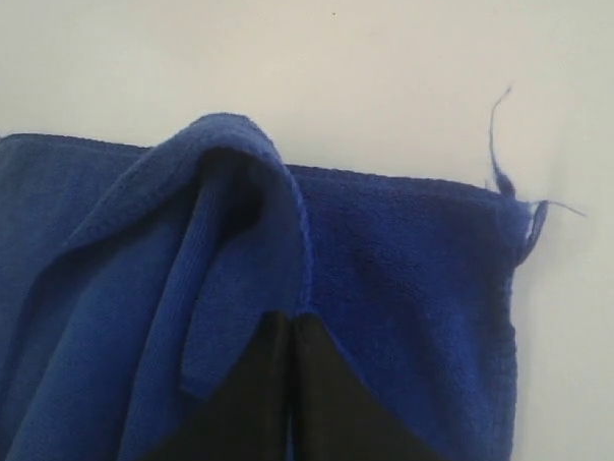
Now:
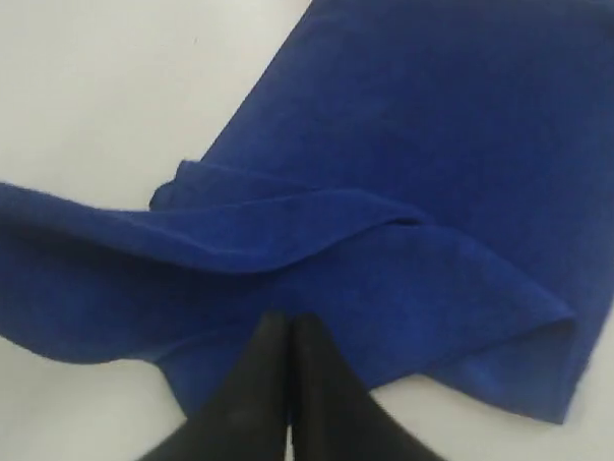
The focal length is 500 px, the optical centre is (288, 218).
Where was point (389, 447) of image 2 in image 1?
on the gripper
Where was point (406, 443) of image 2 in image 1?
on the gripper
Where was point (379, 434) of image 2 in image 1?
on the gripper
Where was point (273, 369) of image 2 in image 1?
on the gripper
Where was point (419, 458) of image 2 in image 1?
on the gripper
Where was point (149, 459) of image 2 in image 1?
on the gripper
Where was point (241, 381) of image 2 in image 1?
on the gripper
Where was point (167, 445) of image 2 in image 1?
on the gripper
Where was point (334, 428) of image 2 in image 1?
on the gripper
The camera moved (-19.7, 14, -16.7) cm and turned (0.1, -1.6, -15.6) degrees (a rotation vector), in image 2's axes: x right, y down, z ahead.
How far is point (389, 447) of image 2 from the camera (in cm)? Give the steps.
In image 1: it moves with the camera, so can't triangulate
Estimated depth ~ 6.7 cm
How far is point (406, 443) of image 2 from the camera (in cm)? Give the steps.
In image 1: it moves with the camera, so can't triangulate
Estimated depth ~ 6.8 cm
